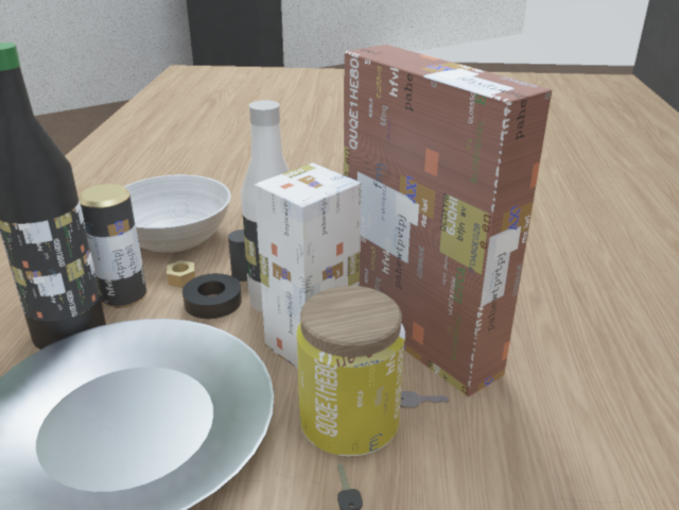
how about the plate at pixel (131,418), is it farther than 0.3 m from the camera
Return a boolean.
true
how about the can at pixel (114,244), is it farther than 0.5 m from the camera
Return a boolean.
true
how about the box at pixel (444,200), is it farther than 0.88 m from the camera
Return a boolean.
false
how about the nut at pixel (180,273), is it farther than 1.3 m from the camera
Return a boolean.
false
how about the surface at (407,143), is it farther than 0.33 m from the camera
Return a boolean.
true
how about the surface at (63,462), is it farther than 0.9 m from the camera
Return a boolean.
false
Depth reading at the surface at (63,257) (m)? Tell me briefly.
The estimated depth of the surface at (63,257) from the camera is 0.631 m.
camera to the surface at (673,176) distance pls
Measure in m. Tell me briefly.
Relative to the camera, the surface at (673,176) sits at a depth of 1.074 m.
